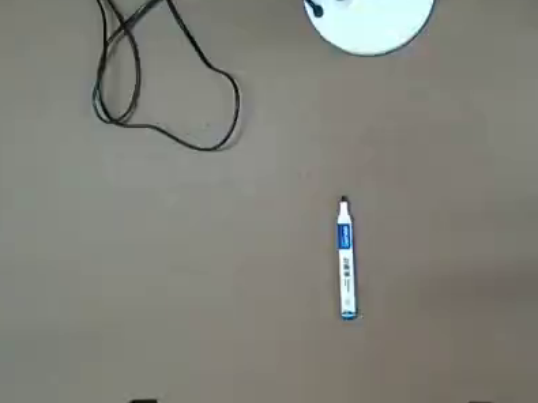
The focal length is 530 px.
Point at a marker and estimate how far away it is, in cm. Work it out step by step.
Location: (343, 223)
Edges: (342, 198), (349, 319)
Size in the image = sqrt((349 - 342)^2 + (319 - 198)^2) = 121 px
Actual size: about 13.4 cm
Distance from the camera = focal length * actual size / size in the image = 530 * 13.4 / 121 = 58.7 cm
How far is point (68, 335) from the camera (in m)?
0.618
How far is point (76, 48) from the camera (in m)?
0.582
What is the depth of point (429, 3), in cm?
54.8
